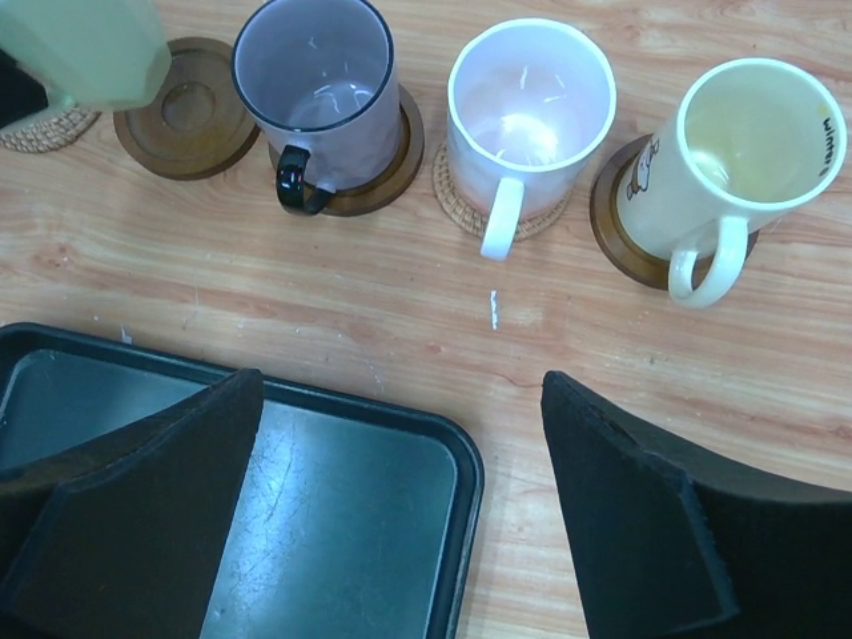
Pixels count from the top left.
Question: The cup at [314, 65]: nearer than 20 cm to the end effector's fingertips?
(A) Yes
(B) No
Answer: B

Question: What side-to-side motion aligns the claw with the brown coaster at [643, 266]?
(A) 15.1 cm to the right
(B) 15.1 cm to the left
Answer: A

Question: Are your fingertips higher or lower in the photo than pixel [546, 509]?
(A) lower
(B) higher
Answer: B

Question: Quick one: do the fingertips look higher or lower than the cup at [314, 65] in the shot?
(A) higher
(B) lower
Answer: B

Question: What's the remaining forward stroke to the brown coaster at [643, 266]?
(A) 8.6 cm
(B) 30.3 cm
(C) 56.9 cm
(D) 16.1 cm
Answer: D

